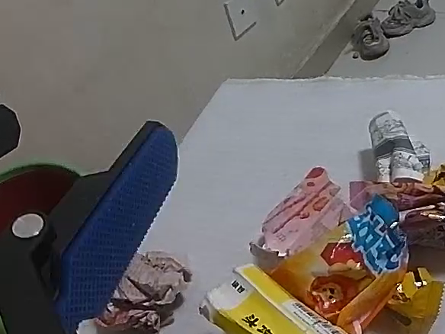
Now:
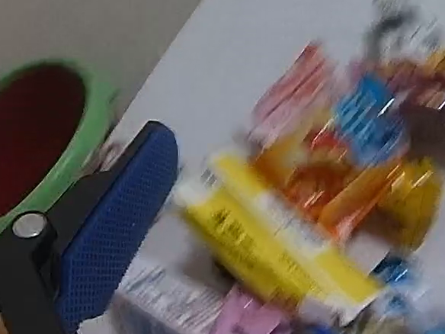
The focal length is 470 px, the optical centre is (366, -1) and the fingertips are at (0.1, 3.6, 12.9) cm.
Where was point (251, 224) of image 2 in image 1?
[282, 325]
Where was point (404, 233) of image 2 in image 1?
[411, 329]
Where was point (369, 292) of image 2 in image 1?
out of view
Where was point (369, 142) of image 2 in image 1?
[382, 252]
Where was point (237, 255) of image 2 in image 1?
out of view
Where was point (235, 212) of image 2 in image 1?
[265, 315]
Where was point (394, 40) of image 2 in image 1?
[392, 160]
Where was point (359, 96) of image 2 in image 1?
[370, 212]
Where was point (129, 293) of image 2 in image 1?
out of view
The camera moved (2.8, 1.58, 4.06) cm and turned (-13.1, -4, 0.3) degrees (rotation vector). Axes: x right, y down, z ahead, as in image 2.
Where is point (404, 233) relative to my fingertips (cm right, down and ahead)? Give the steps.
In image 1: (411, 329)
Lens distortion: too large to triangulate
Estimated depth ≈ 25.3 cm
Right of the camera ≈ 2.3 cm
Down from the camera ≈ 13.9 cm
From the fingertips = (right, down, depth) - fingertips = (2.3, 13.9, 25.3) - (0.1, 3.6, 12.9) = (2.2, 10.3, 12.4) cm
Is that point where the fingertips would close? no
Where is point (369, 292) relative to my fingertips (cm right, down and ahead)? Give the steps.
In image 1: out of view, so can't triangulate
Estimated depth ≈ 20.1 cm
Right of the camera ≈ 0.2 cm
Down from the camera ≈ 14.6 cm
From the fingertips = (right, down, depth) - fingertips = (0.2, 14.6, 20.1) - (0.1, 3.6, 12.9) = (0.1, 11.0, 7.2) cm
Is that point where the fingertips would close? no
